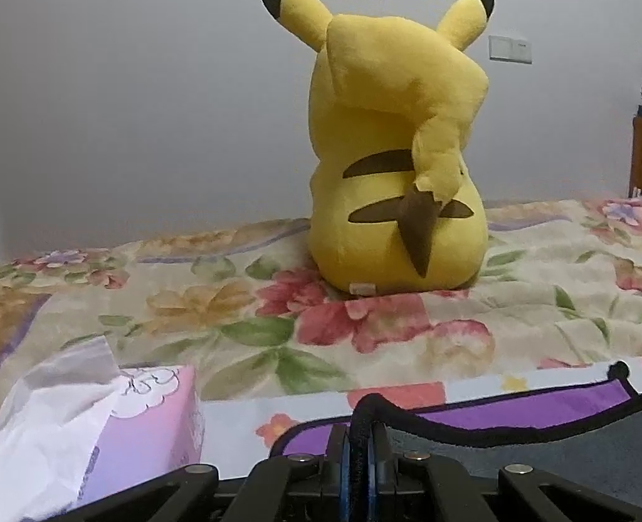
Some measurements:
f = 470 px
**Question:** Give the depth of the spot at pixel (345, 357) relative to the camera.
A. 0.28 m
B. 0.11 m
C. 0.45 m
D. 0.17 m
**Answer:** C

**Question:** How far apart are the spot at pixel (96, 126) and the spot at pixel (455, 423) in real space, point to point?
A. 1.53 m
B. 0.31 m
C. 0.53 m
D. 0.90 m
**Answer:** A

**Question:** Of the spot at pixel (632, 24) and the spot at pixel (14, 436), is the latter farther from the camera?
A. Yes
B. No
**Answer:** B

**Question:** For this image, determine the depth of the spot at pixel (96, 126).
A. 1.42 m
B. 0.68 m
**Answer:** A

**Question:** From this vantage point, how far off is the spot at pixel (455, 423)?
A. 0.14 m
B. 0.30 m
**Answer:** B

